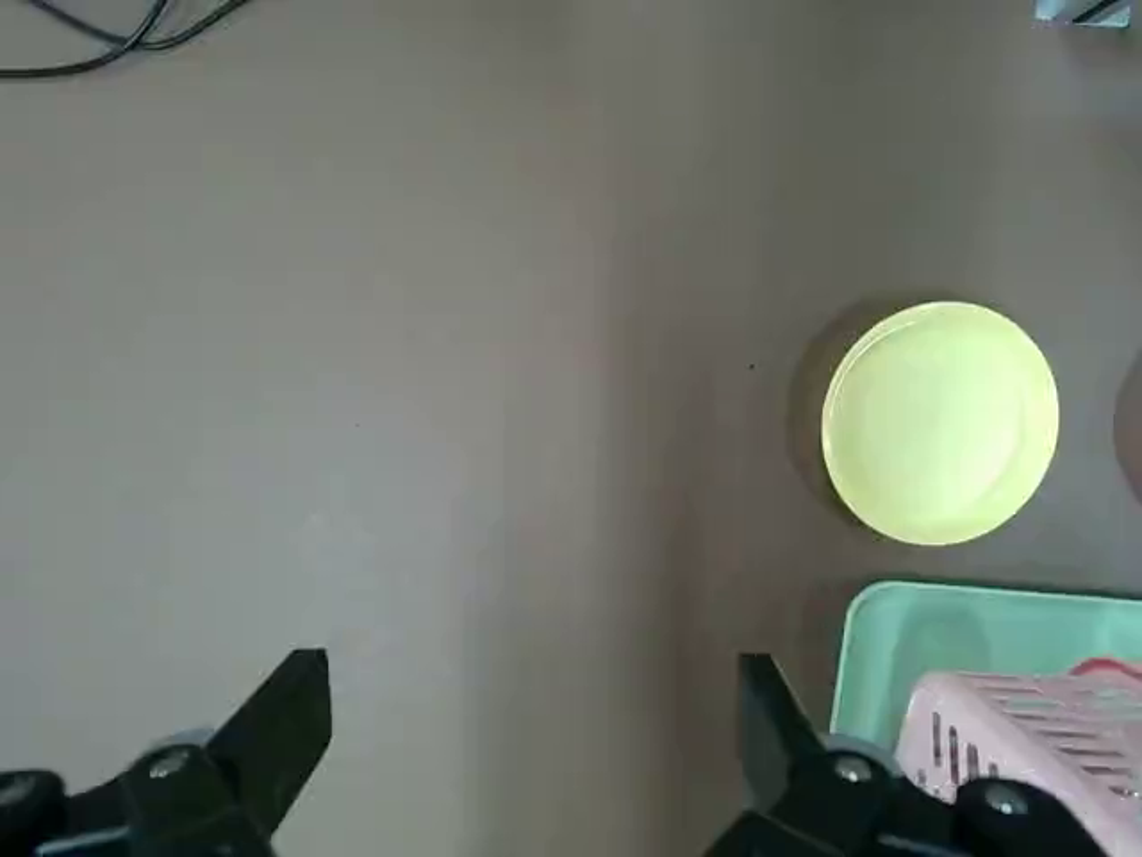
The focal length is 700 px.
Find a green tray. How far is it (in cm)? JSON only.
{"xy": [905, 629], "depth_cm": 55.1}
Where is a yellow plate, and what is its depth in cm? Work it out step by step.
Position in the image: (941, 402)
Opposite edges: (939, 302), (939, 543)
Size in the image = 543 - 302 = 241 px
True size ≈ 18.4 cm
Distance from the camera = focal length · true size / size in the image = 700 · 18.4 / 241 = 53.4 cm
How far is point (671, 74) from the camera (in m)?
0.502
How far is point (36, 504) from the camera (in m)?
0.514
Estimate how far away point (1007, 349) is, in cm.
52.3
